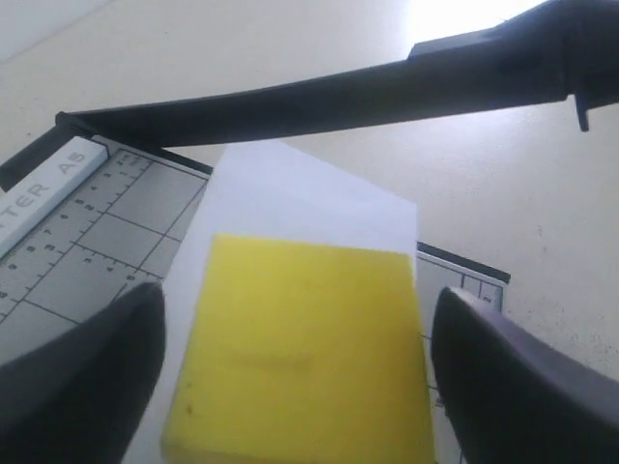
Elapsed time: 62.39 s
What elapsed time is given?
62.39 s
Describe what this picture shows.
A yellow square item is held between two dark, blurry gripper fingers above white paper lying on a grey gridded paper cutter with a raised black arm, on a pale surface.
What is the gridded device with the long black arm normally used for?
Cutting paper
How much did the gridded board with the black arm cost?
Can't tell from the photo
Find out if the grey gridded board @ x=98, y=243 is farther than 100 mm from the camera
Yes.
